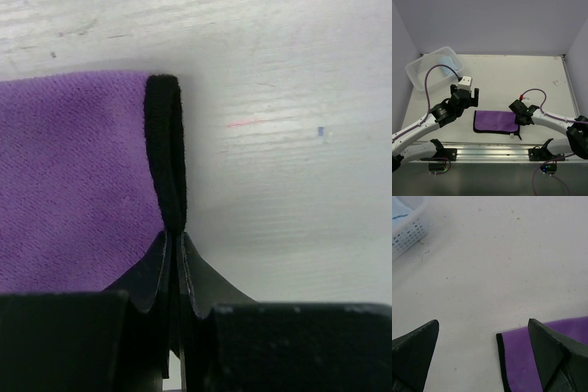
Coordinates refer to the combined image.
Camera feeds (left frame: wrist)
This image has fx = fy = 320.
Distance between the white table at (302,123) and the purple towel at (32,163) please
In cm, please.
My estimate is 11.6 cm.
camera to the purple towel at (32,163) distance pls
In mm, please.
Its depth is about 135 mm.
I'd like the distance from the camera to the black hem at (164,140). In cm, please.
It's 12.5 cm away.
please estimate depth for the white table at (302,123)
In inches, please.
Depth: 5.4 in.
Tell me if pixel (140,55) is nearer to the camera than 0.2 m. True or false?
True.
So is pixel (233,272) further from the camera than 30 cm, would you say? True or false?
False.
